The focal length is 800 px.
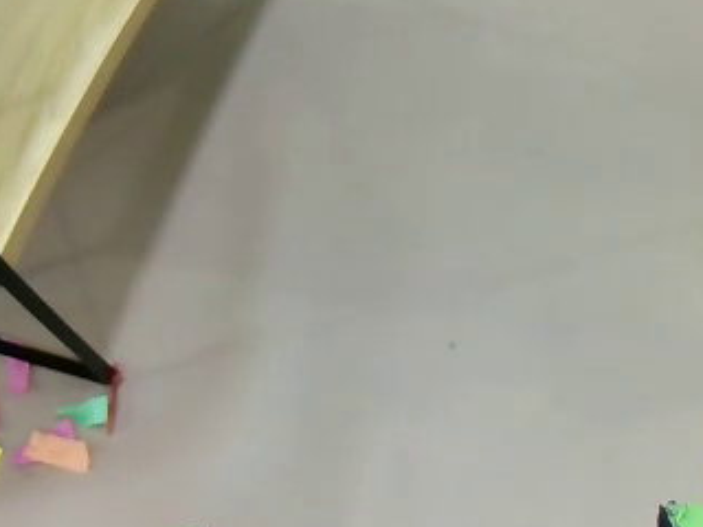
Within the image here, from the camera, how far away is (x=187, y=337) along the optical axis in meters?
0.528

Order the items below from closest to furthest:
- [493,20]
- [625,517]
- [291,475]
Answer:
[625,517], [291,475], [493,20]

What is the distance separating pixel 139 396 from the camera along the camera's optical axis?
1.678 ft

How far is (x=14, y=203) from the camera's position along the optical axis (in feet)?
1.298

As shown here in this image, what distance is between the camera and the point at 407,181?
565 millimetres

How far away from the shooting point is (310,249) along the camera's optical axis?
54.8 cm

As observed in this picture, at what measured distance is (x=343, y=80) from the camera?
0.618 m

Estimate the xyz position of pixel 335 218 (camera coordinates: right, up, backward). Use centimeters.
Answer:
(-1.2, 3.2, -55.8)

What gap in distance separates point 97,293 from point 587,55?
1.370 feet

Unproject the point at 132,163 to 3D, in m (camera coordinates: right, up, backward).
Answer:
(-0.171, 0.079, -0.606)

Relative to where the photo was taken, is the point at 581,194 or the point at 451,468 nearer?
the point at 451,468

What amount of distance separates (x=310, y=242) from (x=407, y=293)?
0.078m

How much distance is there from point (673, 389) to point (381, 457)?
18.9 cm

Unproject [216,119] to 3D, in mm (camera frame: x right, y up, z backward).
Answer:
(-106, 113, -616)

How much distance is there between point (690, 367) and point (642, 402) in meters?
0.042

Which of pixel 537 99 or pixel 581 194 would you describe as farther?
pixel 537 99

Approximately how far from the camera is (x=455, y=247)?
21.06 inches

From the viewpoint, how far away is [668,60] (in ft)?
1.949

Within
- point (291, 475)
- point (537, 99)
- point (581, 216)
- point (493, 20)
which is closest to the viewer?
point (291, 475)

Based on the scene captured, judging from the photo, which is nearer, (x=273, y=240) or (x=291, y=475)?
(x=291, y=475)

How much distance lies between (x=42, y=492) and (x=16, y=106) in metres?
0.249

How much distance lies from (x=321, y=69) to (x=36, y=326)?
297 millimetres

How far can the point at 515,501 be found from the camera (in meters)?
0.450
